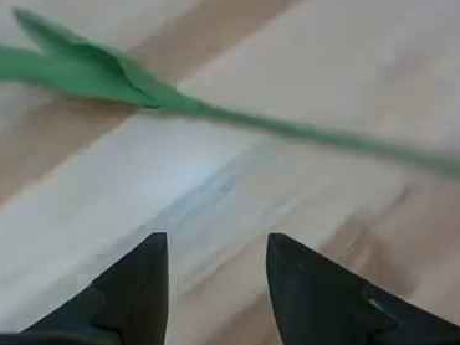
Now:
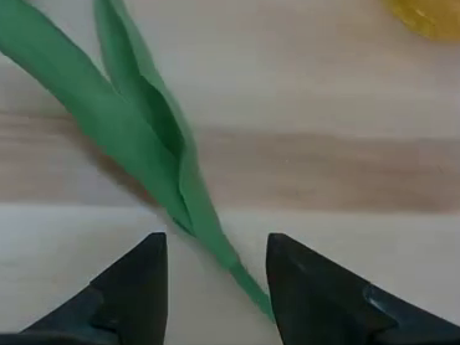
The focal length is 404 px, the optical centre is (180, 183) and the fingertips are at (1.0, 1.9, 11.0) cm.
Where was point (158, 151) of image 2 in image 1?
[108, 74]
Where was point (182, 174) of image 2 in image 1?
[131, 78]
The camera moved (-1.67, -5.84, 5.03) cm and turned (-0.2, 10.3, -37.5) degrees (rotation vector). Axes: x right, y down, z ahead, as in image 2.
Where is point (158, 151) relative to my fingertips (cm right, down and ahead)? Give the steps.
Match in image 1: (108, 74)
Lens distortion: small
Corrected for the turn = (108, 74) rotated by (0.2, -10.3, 37.5) degrees = (121, 24)
Disparity in y = 24 - 151 = -127 px
Pixels from centre = 24 - 183 = -159 px
Depth = (focal length * move down - pixels from centre * move ahead) / disparity = (404 * (-5.84) - (-159) * 5.03) / (-127) = (-2359.36 - (-799.77)) / (-127) = -1559.59 / (-127) = 12.3 cm
Right of the camera = (x - centre x) * depth / focal length = (158 - 180) * 12.3 / 404 = -0.7 cm
Down from the camera = (y - centre y) * depth / focal length = (151 - 183) * 12.3 / 404 = -1.0 cm
From the fingertips = (right, down, depth) - fingertips = (-0.7, -1.0, 12.3) - (1.0, 1.9, 11.0) = (-1.7, -2.9, 1.3) cm
Would closing now pinch that exact spot? no
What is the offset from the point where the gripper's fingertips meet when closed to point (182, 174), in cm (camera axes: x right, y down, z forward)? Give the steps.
Match in image 1: (131, 78)
Lens distortion: small
Corrected for the turn = (131, 78) rotated by (0.2, -10.3, 37.5) degrees = (138, 43)
Disparity in y = 43 - 174 = -131 px
Pixels from centre = 43 - 183 = -140 px
Depth = (focal length * move down - pixels from centre * move ahead) / disparity = (404 * (-5.84) - (-140) * 5.03) / (-131) = (-2359.36 - (-704.2)) / (-131) = -1655.16 / (-131) = 12.6 cm
Right of the camera = (x - centre x) * depth / focal length = (182 - 180) * 12.6 / 404 = 0.1 cm
Down from the camera = (y - centre y) * depth / focal length = (174 - 183) * 12.6 / 404 = -0.3 cm
From the fingertips = (right, down, depth) - fingertips = (0.1, -0.3, 12.6) - (1.0, 1.9, 11.0) = (-0.9, -2.2, 1.6) cm
Would closing now pinch that exact spot? no
